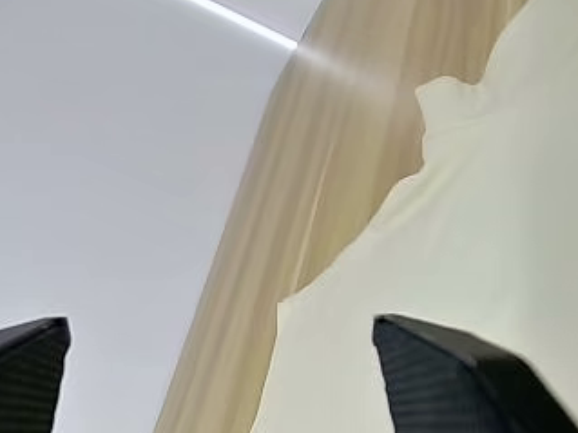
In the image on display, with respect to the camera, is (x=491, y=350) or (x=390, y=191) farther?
(x=390, y=191)

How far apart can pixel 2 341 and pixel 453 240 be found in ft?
0.842

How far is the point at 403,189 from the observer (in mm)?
366

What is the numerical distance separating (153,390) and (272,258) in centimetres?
26.3

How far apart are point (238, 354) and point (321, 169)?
0.641 ft

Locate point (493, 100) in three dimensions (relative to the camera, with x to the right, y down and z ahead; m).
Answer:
(0.106, -0.060, 0.320)

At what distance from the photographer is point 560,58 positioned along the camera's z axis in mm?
288

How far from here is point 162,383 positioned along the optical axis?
0.677m

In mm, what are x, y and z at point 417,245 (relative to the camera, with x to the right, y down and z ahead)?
(71, 17, 325)

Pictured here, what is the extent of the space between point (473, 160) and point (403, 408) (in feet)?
0.787

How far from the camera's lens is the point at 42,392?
0.266 ft

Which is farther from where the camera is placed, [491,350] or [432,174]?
[432,174]

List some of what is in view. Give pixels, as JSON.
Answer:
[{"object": "cloth", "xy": [560, 250]}]

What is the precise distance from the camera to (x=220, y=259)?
0.737 meters

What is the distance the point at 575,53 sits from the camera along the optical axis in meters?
0.280

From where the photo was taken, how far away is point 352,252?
0.401 m

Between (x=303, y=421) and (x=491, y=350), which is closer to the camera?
(x=491, y=350)

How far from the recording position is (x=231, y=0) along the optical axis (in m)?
0.952
